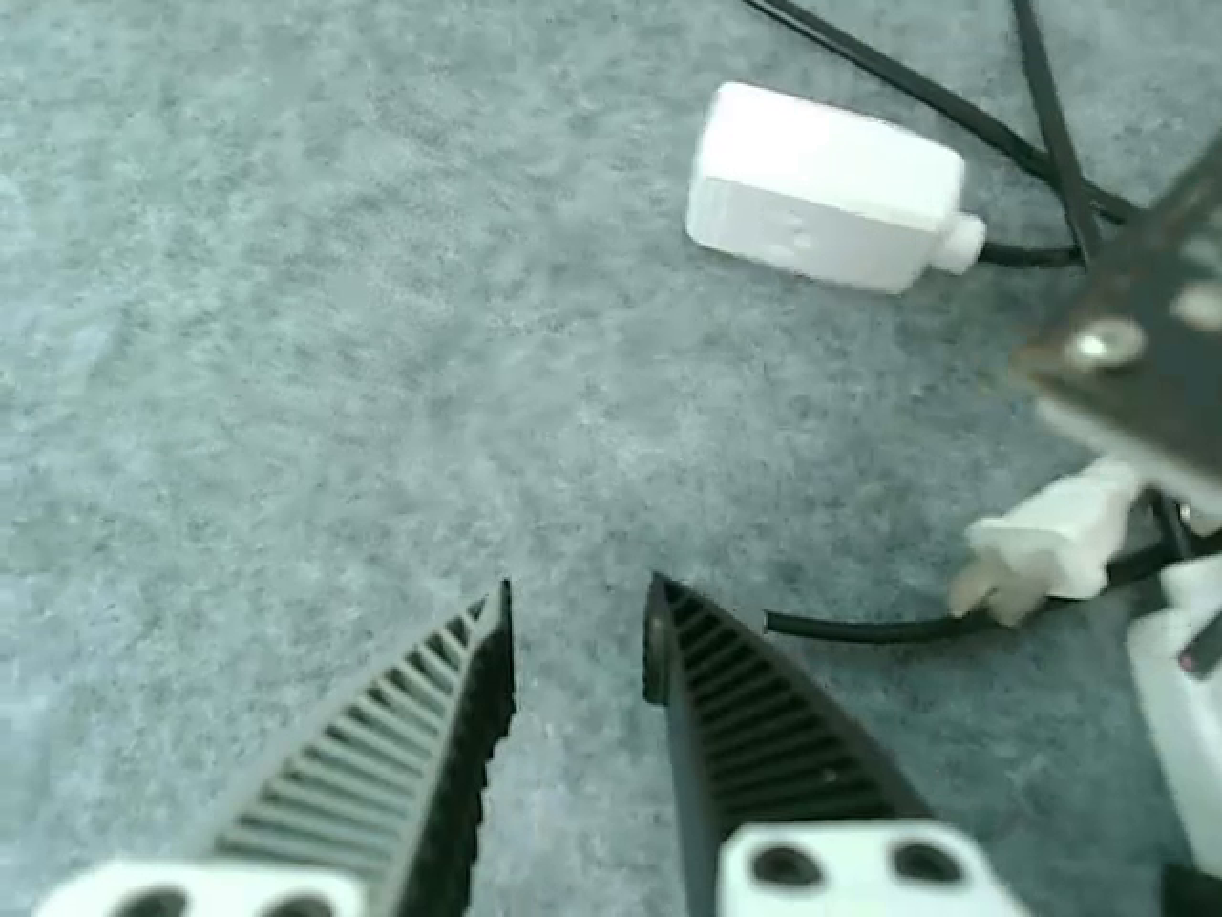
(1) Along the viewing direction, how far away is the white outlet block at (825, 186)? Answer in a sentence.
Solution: The estimated depth of the white outlet block at (825, 186) from the camera is 147 mm.
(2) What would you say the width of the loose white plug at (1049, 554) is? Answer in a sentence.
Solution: For the loose white plug at (1049, 554), the width is 18 mm.
